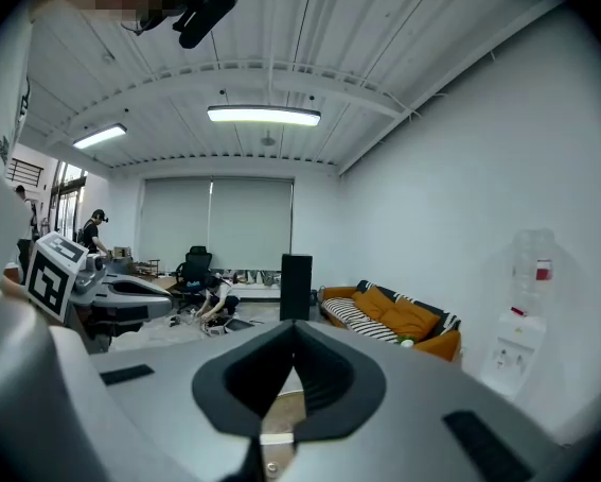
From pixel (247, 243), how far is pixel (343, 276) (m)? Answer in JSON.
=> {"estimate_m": 2.20}
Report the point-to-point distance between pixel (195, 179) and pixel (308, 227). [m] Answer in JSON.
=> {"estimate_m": 2.84}
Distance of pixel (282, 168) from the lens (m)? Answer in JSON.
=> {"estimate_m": 3.30}
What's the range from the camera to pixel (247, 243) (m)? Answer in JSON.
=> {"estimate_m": 3.36}
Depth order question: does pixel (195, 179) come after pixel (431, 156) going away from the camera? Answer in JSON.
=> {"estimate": true}
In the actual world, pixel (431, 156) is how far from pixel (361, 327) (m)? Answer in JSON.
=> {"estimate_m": 1.99}
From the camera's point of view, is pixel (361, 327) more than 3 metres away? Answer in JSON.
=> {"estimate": false}
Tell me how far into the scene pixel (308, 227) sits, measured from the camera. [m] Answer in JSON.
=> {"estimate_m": 3.42}
